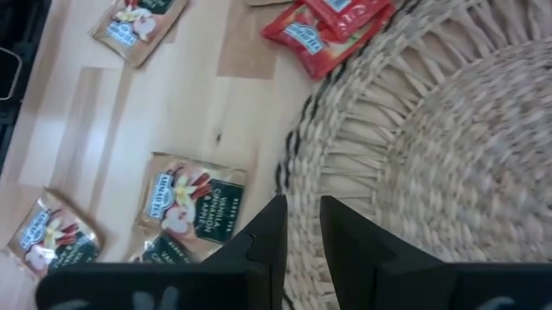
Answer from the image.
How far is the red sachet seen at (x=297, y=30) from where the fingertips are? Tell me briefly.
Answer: About 144 millimeters straight-line.
